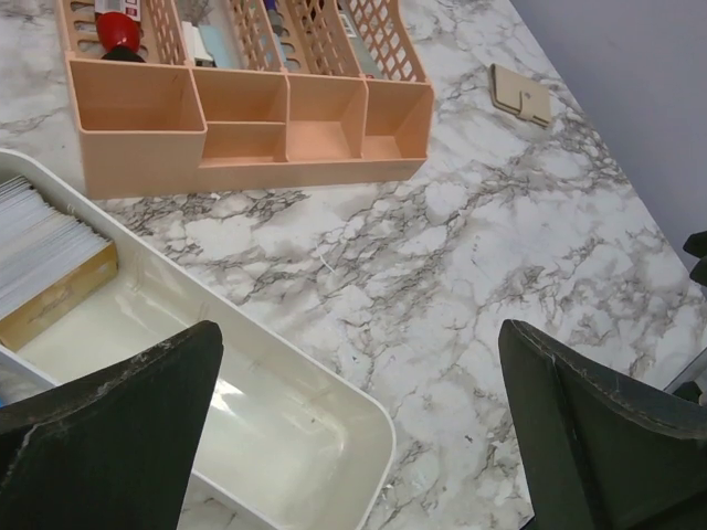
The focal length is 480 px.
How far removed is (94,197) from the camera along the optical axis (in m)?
0.40

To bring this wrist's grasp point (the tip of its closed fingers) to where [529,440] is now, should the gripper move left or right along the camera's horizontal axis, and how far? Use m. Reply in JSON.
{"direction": "right", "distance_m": 0.042}

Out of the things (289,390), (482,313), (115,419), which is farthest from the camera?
(482,313)

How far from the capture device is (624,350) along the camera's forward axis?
0.58m

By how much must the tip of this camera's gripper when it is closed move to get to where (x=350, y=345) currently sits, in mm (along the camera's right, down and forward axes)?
(-5, 53, 291)

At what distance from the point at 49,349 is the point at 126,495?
0.30 m

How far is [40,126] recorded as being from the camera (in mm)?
413

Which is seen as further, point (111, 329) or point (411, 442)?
point (411, 442)

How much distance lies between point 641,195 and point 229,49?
68.4 centimetres

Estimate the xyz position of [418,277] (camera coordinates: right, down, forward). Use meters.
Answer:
(0.069, 0.014, 0.501)

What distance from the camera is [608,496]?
3.06 inches

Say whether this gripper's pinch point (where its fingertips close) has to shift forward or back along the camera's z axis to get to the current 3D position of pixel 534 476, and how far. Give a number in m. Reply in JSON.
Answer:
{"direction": "back", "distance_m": 0.035}

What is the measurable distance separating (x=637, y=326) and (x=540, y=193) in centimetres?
22.0

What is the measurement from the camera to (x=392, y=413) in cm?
42.8

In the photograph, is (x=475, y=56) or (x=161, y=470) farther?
(x=475, y=56)

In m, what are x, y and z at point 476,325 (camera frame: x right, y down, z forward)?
(0.133, 0.065, 0.505)

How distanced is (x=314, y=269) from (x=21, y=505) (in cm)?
39.1

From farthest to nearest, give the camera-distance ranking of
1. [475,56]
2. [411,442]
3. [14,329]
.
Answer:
[475,56] → [411,442] → [14,329]

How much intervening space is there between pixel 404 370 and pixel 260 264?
0.546 feet

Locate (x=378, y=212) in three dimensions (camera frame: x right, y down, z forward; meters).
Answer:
(0.028, -0.056, 0.517)

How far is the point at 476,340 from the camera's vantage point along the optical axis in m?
0.50

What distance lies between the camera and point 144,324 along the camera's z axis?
37.7 centimetres

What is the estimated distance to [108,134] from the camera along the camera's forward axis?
338 millimetres

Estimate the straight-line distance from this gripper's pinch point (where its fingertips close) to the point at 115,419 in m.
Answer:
0.07

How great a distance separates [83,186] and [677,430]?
443 mm

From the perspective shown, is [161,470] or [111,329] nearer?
[161,470]

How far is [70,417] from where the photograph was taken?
0.258 ft
